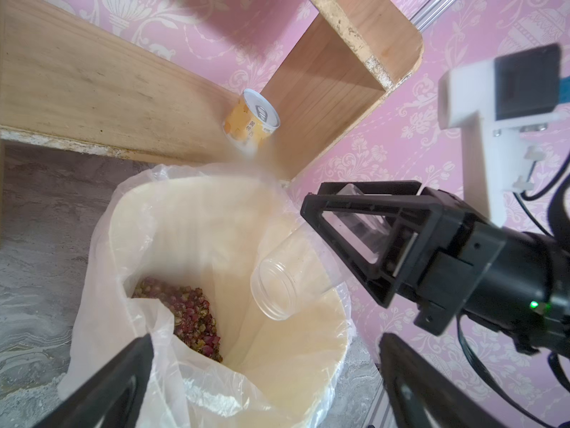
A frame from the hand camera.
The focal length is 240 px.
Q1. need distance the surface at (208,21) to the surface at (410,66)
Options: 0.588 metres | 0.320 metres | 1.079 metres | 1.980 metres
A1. 0.320 metres

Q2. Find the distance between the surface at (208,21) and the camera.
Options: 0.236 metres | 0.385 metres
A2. 0.385 metres

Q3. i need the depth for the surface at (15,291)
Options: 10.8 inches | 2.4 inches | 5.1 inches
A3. 10.8 inches

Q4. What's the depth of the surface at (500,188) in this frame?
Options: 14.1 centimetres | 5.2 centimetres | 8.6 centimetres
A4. 14.1 centimetres

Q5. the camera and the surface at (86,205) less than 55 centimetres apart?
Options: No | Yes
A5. Yes

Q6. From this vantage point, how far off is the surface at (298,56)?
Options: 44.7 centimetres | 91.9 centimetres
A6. 44.7 centimetres

